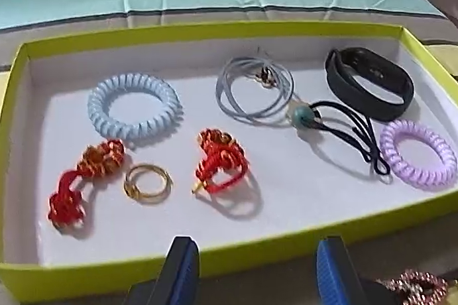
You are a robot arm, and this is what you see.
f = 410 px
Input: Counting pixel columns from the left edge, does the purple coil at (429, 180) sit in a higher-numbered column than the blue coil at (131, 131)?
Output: yes
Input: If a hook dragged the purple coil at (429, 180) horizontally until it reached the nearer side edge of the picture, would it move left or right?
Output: right
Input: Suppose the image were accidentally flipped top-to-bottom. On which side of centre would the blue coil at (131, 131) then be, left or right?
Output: left
